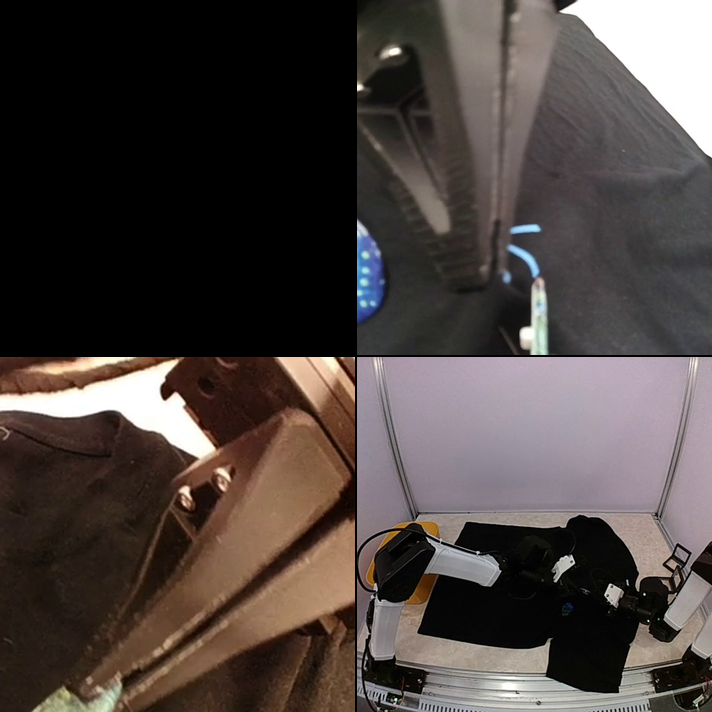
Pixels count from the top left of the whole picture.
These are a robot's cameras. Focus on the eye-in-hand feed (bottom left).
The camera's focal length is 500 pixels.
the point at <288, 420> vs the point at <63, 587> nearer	point at <288, 420>
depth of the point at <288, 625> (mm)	104
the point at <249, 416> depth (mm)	125
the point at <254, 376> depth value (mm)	114
